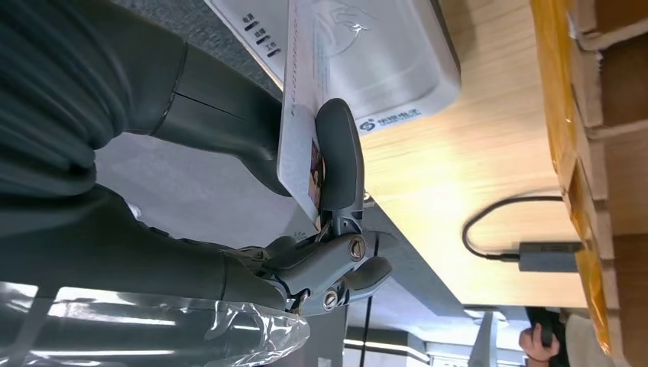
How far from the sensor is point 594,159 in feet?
0.33

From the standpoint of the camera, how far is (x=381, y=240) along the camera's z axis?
241.8 cm

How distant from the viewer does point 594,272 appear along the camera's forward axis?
12.8 cm

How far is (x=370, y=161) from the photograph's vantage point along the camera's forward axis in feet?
0.92

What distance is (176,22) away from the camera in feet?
3.68

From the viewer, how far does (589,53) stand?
0.09m

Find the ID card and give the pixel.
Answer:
(300, 123)

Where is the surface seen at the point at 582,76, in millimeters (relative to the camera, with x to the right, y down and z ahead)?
(72, -31, 90)

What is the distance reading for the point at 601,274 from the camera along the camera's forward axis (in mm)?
123

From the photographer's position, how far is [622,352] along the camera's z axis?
0.14m
